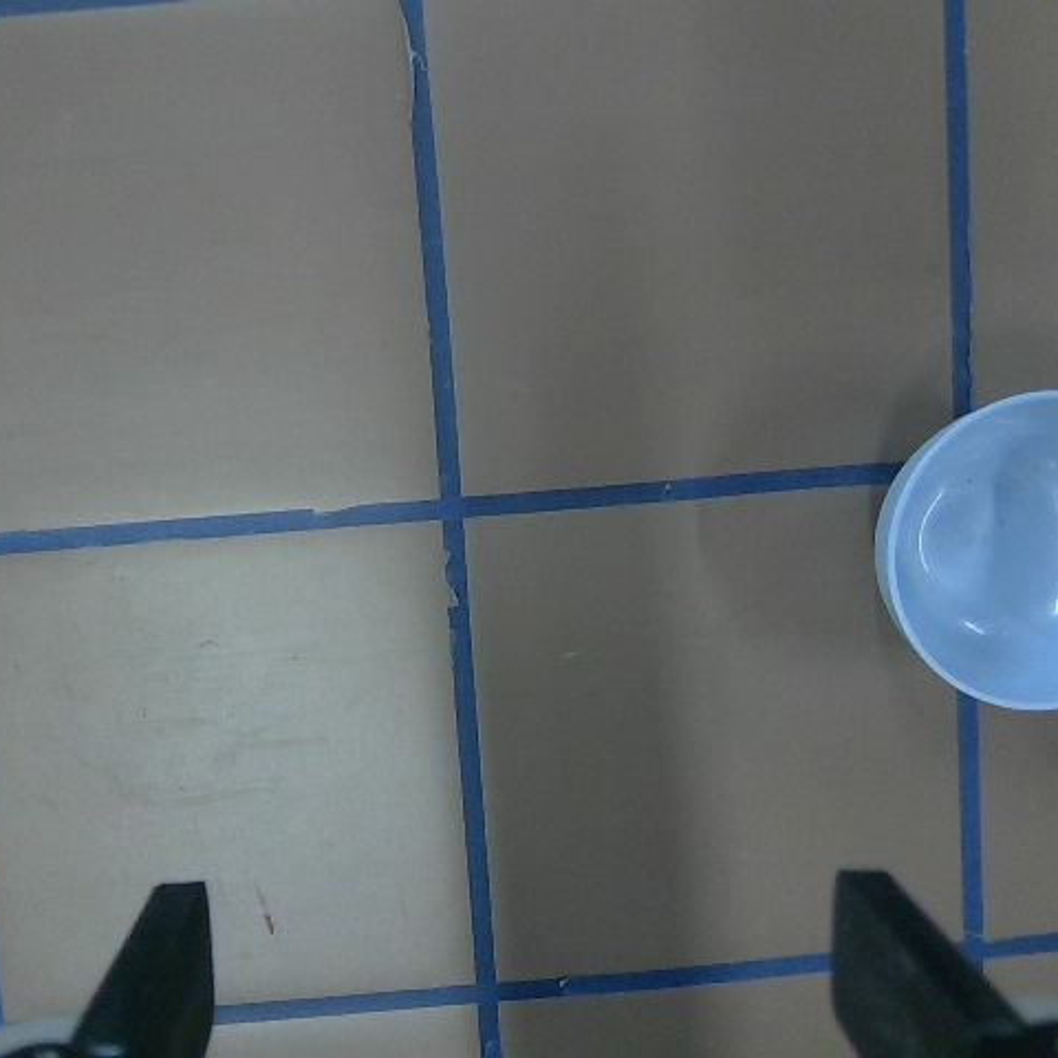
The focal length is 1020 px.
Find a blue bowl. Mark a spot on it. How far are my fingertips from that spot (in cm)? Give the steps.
Where the fingertips would meet: pixel (514, 899), depth ≈ 16.0 cm
Blue bowl: pixel (1006, 534), depth ≈ 48.0 cm
Forward = object depth - fingertip depth = 48.0 - 16.0 = 32.0 cm
Right of the fingertips ≈ 25.6 cm
Down from the fingertips ≈ -5.7 cm
Total distance = √(forward² + right² + down²) = √(32.0² + 25.6² + (-5.7)²) = 41.4 cm
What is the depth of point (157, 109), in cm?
45.9
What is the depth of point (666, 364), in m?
0.474
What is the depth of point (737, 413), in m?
0.477
